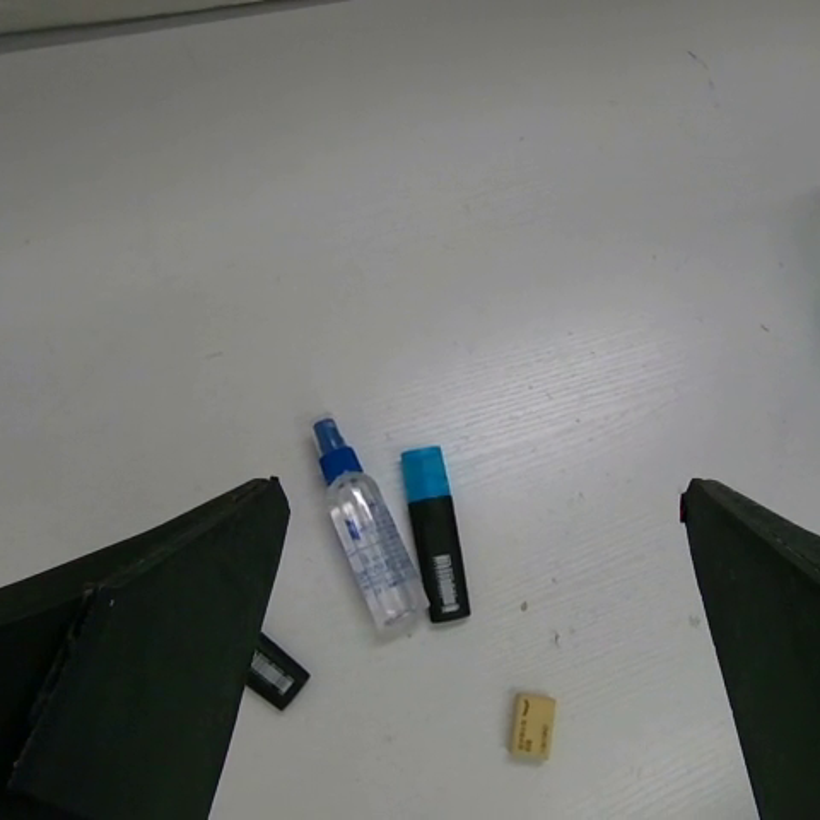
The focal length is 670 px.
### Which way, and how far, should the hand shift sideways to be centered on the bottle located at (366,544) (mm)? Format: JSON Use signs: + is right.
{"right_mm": -78}

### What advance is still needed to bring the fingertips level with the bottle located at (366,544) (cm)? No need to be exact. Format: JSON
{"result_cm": 11}

